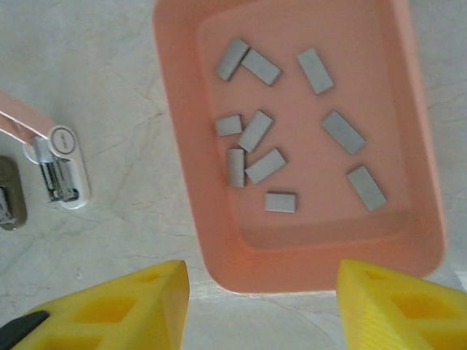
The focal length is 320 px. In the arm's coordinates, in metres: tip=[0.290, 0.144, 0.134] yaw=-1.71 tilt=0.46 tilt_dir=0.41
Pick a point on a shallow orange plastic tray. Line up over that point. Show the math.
Shallow orange plastic tray: pixel (422, 155)
Spot straight below the gripper: (306, 197)
Error right in the picture ≈ 0.062 m
Error up in the picture ≈ 0.030 m
Picture right, in the arm's axes = (cos(yaw), sin(yaw)) = (cos(-1.71), sin(-1.71)) = (-0.139, -0.990)
Picture up, in the arm's axes = (-sin(yaw), cos(yaw)) = (0.990, -0.139)
Move = error right × picture right + error up × picture up = 0.062 × (-0.139, -0.990) + 0.030 × (0.990, -0.139) = (0.021, -0.066) m
New position = tip + move = (0.290, 0.144) + (0.021, -0.066) = (0.311, 0.078) m
Distance to move = √(0.021² + (-0.066)²) = 0.069 m
Already lined up (within 0.02 m)? 0.069 ≥ 0.02, so no
